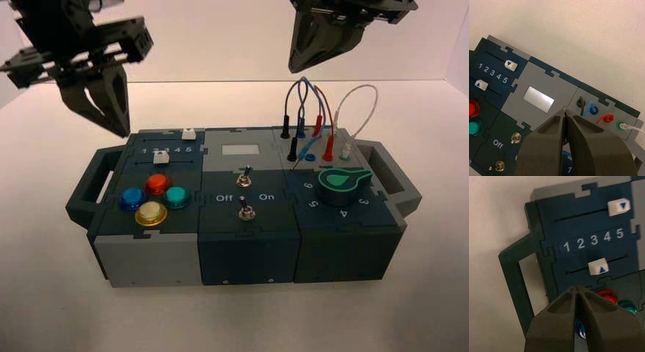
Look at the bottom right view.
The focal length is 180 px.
How far is the bottom slider near (x=598, y=266) from where the picture was taken?
a) 4 inches
b) 27 inches
c) 14 inches
d) 7 inches
d
Determine whether the bottom slider near (x=598, y=266) is narrower than 2 inches.
a) No
b) Yes
b
Can you tell whether the twin top slider near (x=619, y=206) is broader than 2 inches?
a) Yes
b) No
b
